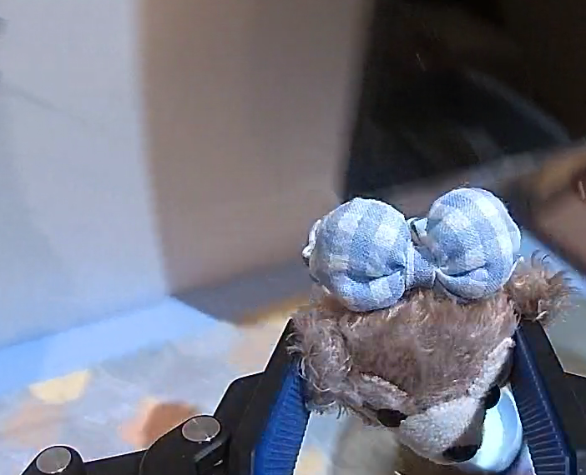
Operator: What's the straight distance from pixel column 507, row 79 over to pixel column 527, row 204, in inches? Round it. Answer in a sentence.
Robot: Going straight from pixel column 507, row 79 to pixel column 527, row 204 covers 12 inches.
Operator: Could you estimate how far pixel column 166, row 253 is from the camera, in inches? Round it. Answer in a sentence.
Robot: The z-distance from the camera to pixel column 166, row 253 is 15 inches.
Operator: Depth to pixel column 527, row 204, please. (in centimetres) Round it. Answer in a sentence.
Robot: From where the picture was taken, pixel column 527, row 204 is about 51 centimetres away.
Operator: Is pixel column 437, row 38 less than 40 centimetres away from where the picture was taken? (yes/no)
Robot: Yes
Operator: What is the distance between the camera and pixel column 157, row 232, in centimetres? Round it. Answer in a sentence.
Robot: The range from the camera to pixel column 157, row 232 is 36 centimetres.
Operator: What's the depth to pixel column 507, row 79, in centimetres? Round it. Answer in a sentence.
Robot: The distance from the camera to pixel column 507, row 79 is 24 centimetres.
